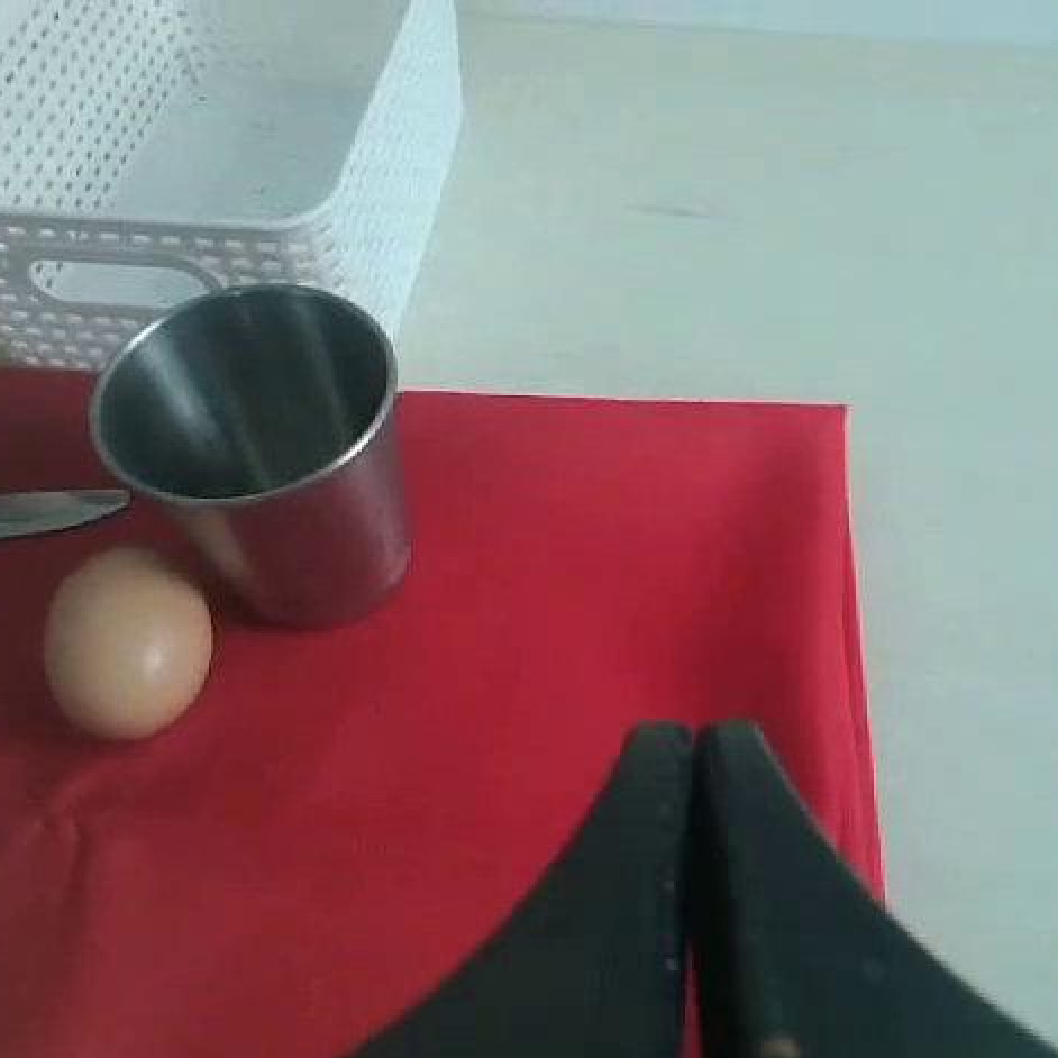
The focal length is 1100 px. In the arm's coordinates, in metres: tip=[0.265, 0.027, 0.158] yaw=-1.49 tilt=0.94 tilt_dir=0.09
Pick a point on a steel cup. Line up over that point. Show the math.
Steel cup: at (263, 448)
Spot straight below the gripper: (677, 1037)
Offset right in the picture ≈ -0.132 m
Offset up in the picture ≈ 0.165 m
Picture right, in the arm's axes = (cos(yaw), sin(yaw)) = (cos(-1.49), sin(-1.49)) = (0.081, -0.997)
Picture up, in the arm's axes = (-sin(yaw), cos(yaw)) = (0.997, 0.081)
Move = offset right * picture right + offset up * picture up = -0.132 * (0.081, -0.997) + 0.165 * (0.997, 0.081) = (0.154, 0.145) m
Target = tip + move = (0.265, 0.027) + (0.154, 0.145) = (0.419, 0.172) m
Distance to move = sqrt(0.154^2 + 0.145^2) = 0.212 m
Lined up already (within 0.02 m)? 0.212 >= 0.02, so no
